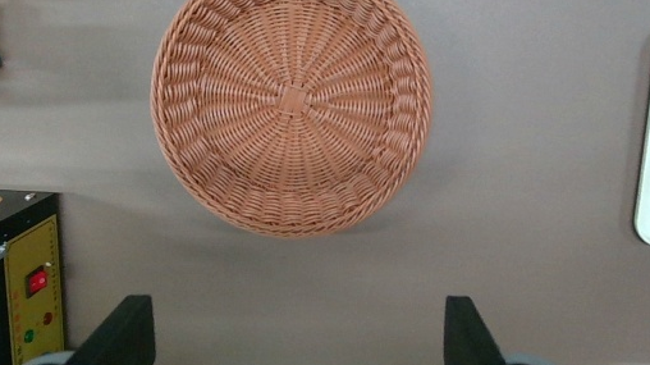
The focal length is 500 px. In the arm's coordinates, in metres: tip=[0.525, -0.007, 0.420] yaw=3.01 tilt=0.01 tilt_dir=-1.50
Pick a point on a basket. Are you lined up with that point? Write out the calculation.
Basket: pixel (292, 77)
Spot straight below the gripper: (328, 136)
Error right in the image ≈ -0.039 m
Error up in the image ≈ 0.066 m
Image right, in the arm's axes = (cos(yaw), sin(yaw)) = (cos(3.01), sin(3.01)) = (-0.991, 0.131)
Image up, in the arm's axes = (-sin(yaw), cos(yaw)) = (-0.131, -0.991)
Move = error right × image right + error up × image up = -0.039 × (-0.991, 0.131) + 0.066 × (-0.131, -0.991) = (0.030, -0.071) m
New position = tip + move = (0.525, -0.007) + (0.030, -0.071) = (0.555, -0.078) m
Distance to move = √(0.030² + (-0.071)²) = 0.077 m
Lined up (within 0.02 m)? 0.077 ≥ 0.02, so no
